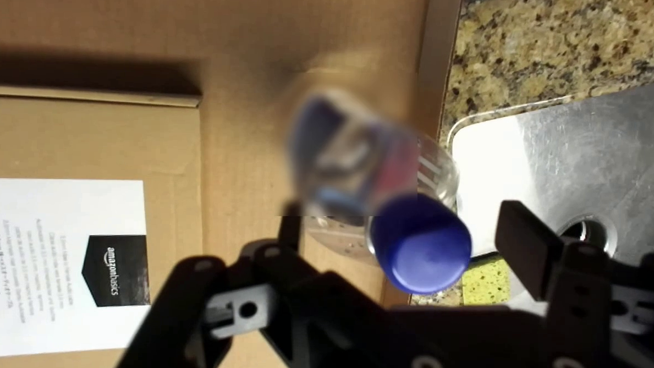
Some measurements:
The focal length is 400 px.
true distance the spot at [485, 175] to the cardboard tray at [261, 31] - 0.359 m
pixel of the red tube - not in view
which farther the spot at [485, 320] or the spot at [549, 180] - the spot at [549, 180]
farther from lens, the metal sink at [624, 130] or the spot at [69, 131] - the metal sink at [624, 130]
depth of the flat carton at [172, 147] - 0.268 m
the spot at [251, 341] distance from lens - 0.358 m
